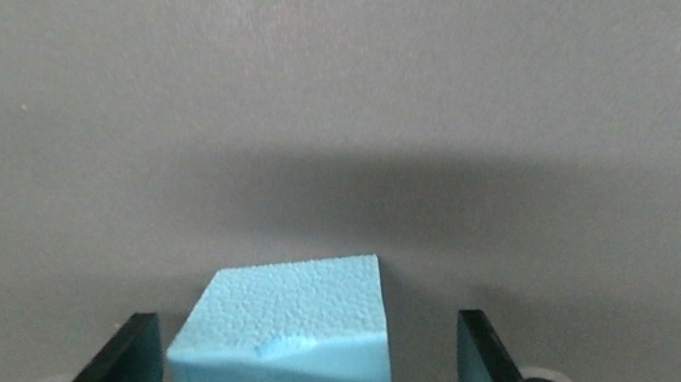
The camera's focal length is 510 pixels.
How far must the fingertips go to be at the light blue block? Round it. about 4 cm
